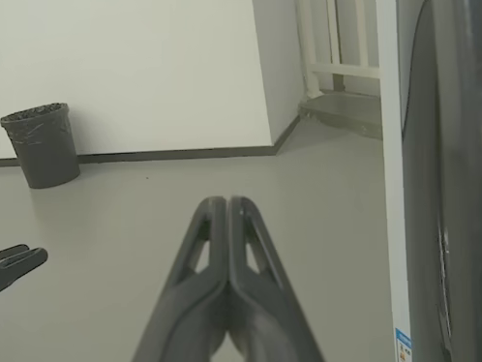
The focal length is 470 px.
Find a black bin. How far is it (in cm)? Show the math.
Location: (40, 143)
Edge pixels: (16, 154), (73, 138)
Span in pixels = sqrt((73 - 16)**2 + (154 - 138)**2) = 59 px
Actual span ~ 21.7 cm
Depth = focal length * actual span / span in pixels = 470 * 21.7 / 59 = 172.9 cm
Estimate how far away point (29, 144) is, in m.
1.790
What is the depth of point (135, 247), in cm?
127.2
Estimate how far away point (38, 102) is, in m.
1.986
